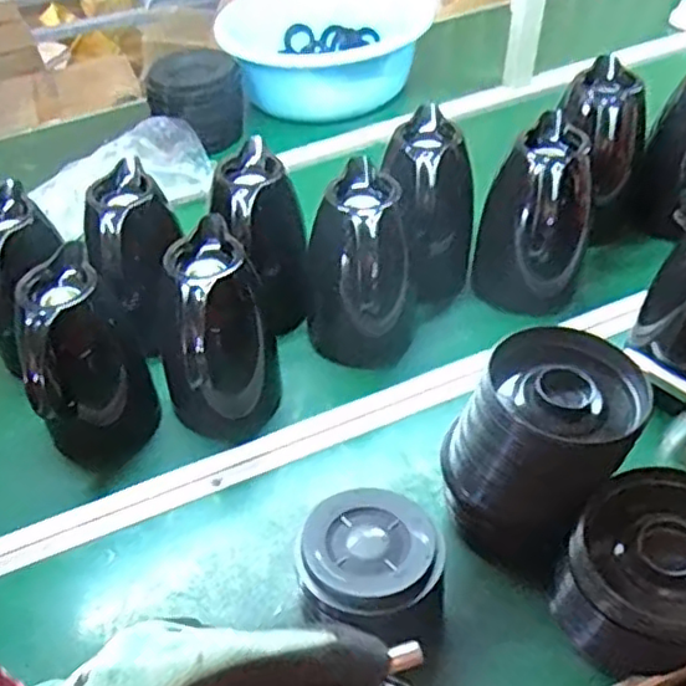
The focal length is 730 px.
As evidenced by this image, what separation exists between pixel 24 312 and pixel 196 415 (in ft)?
0.734

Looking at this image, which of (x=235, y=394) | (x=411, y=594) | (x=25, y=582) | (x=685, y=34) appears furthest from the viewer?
(x=685, y=34)

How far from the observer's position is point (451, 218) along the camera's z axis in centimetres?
93.9

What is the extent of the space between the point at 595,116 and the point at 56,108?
1.218 metres

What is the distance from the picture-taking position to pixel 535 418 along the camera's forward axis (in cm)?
60.3

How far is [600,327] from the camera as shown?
3.039ft

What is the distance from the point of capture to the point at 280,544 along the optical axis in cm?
70.5

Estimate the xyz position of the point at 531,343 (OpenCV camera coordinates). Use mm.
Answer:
(150, 2, 613)

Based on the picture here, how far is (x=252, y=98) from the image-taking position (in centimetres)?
126.5

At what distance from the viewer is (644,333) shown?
2.668 ft

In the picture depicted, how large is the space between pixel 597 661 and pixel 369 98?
1.000 m

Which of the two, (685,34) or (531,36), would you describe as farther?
(685,34)

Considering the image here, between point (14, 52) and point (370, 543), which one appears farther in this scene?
point (14, 52)

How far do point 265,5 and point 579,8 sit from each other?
0.576 m

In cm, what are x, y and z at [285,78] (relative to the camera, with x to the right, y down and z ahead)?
(-10.1, -44.3, 126.5)

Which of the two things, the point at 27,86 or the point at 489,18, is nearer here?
the point at 489,18

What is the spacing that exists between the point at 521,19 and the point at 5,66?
122.2 centimetres

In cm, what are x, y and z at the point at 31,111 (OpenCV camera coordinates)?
(-72.0, -53.5, 166.5)

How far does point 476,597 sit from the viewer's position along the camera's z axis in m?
0.655

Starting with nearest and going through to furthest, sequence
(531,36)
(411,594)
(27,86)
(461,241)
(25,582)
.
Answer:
(411,594) < (25,582) < (461,241) < (531,36) < (27,86)

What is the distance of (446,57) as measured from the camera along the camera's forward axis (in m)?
1.368

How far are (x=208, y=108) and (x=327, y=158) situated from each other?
215 mm

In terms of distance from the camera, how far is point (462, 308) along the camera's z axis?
0.926m
